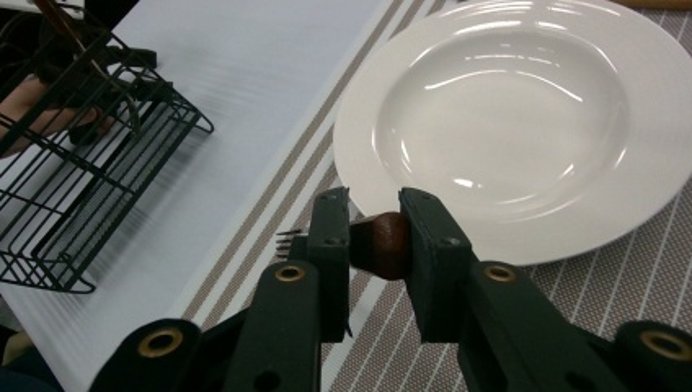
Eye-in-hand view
Estimate the distance between the camera and the surface at x=147, y=164.
35.4 cm
camera to the surface at x=392, y=365 distance pls
21.0 cm
What distance is the surface at x=369, y=366 from the camera at?
21.4 cm
Is it the case that the surface at x=519, y=175 lies farther from the camera than the surface at x=255, y=46?
nope
